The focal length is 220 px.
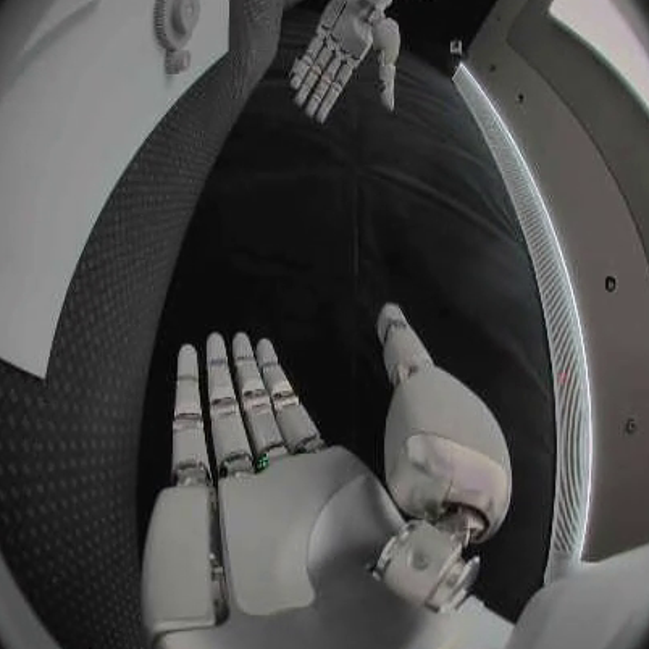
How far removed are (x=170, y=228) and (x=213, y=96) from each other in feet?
0.57

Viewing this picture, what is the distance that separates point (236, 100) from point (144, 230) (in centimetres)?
29.1

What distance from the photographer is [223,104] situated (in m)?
0.26

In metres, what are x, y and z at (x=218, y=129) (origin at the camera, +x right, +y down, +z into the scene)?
(-0.175, -0.254, 0.277)

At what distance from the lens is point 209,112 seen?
22.9 centimetres

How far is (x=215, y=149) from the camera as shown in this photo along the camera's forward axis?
28.7 centimetres

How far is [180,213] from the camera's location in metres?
0.23

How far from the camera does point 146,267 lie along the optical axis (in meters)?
0.18

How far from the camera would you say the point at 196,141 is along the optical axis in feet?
0.73

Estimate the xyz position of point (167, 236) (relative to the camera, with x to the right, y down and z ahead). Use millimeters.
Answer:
(-189, -83, 212)

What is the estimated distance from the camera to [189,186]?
0.24m

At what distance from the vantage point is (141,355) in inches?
7.47

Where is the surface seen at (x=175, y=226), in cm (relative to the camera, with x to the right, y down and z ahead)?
(-18.9, -9.8, 22.7)

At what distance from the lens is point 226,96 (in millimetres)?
263
